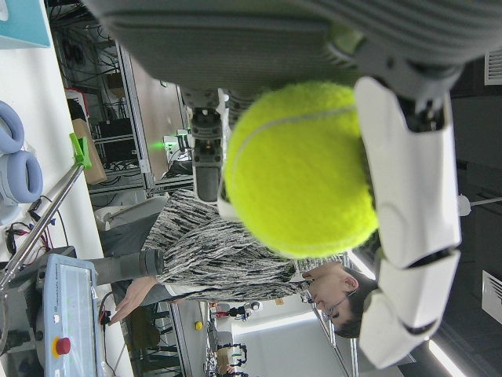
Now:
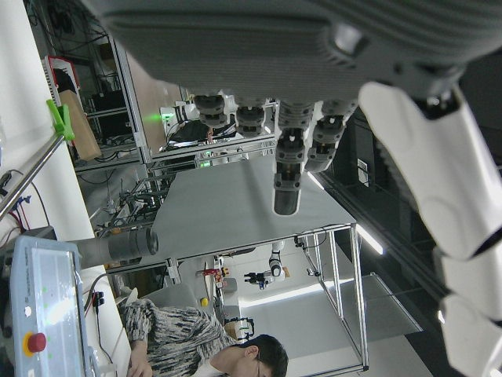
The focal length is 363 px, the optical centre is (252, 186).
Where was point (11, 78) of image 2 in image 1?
[43, 116]
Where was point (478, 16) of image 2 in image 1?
on the gripper
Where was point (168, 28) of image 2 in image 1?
on the gripper
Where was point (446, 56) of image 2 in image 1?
on the gripper
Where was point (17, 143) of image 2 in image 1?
[45, 172]
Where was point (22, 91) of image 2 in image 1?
[51, 126]
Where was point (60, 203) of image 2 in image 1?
[76, 226]
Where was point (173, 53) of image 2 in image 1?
on the gripper
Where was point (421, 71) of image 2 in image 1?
on the gripper
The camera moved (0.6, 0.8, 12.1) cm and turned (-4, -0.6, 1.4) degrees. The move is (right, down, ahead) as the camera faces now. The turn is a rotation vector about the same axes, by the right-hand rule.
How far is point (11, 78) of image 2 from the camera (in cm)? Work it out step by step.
Match in image 1: (43, 116)
Lens distortion: small
Corrected for the turn = (43, 116) rotated by (4, 0.6, -1.4) degrees = (43, 95)
Parallax in x = 43 − 11 = 32 px
Pixels from centre = 43 − 252 = -209 px
Depth = (focal length × move right − pixels from centre × move ahead) ÷ parallax = (363 × 0.6 − (-209) × 12.1) ÷ 32 = (217.8 − (-2528.9)) ÷ 32 = 2746.7 ÷ 32 = 85.8 cm
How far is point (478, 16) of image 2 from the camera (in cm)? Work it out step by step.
Match in image 1: it moves with the camera, so can't triangulate
Depth by eye ≈ 7.4 cm
